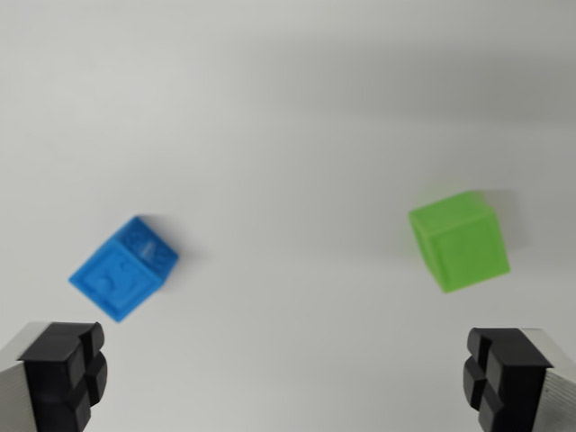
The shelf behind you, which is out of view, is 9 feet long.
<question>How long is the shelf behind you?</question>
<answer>The shelf behind me is 9 feet long.</answer>
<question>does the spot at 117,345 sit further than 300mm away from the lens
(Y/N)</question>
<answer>Y.</answer>
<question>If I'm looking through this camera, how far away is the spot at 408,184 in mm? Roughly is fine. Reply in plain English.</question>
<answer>Roughly 389mm.</answer>
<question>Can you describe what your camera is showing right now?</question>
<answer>A blue block with raised and recessed shapes on its sides and a bright green block rest on a plain pale surface, with dark gripper fingertips at the lower corners.</answer>
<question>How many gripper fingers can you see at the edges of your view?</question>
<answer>Two gripper fingers</answer>
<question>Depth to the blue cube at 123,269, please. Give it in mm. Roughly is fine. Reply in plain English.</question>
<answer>The blue cube at 123,269 sits about 363mm away.</answer>
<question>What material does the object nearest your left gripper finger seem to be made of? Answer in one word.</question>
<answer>Rubber</answer>
